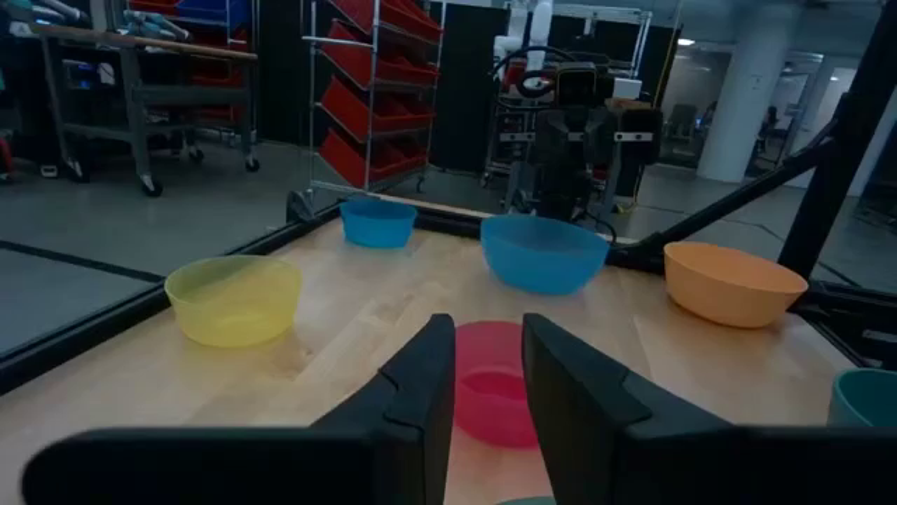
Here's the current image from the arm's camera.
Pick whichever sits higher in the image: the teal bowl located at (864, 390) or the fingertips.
the fingertips
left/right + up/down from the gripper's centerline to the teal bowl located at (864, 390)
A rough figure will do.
right: 31cm, then down: 16cm
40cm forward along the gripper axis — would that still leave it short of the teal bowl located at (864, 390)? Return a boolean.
false
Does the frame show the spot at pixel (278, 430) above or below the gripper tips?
below
